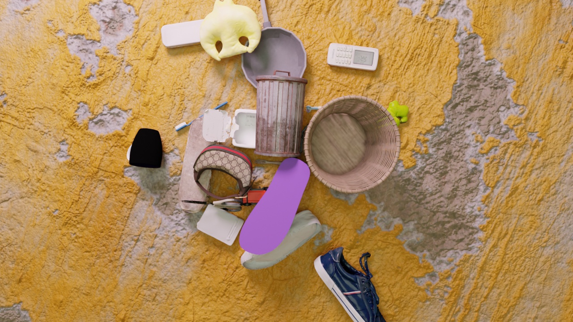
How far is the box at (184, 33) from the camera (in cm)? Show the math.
Edge pixels: (161, 37), (199, 31)
Actual span across the line of sight ≈ 10.7 cm
Span in pixels = sqrt((199 - 161)^2 + (37 - 31)^2) = 38 px
Focal length ≈ 410 px
Distance = focal length * actual span / span in pixels = 410 * 10.7 / 38 = 115.4 cm
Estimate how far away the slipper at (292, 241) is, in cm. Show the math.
Edge pixels: (246, 268), (316, 217)
Actual span across the line of sight ≈ 24.0 cm
Span in pixels = sqrt((316 - 246)^2 + (268 - 217)^2) = 87 px
Distance = focal length * actual span / span in pixels = 410 * 24.0 / 87 = 113.1 cm
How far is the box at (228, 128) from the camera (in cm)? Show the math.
Edge pixels: (202, 128), (255, 128)
Actual span across the line of sight ≈ 14.6 cm
Span in pixels = 255 - 202 = 53 px
Distance = focal length * actual span / span in pixels = 410 * 14.6 / 53 = 112.9 cm
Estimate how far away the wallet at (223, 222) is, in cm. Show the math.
Edge pixels: (202, 215), (238, 233)
Actual span across the line of sight ≈ 11.4 cm
Span in pixels = sqrt((238 - 202)^2 + (233 - 215)^2) = 40 px
Distance = focal length * actual span / span in pixels = 410 * 11.4 / 40 = 116.8 cm
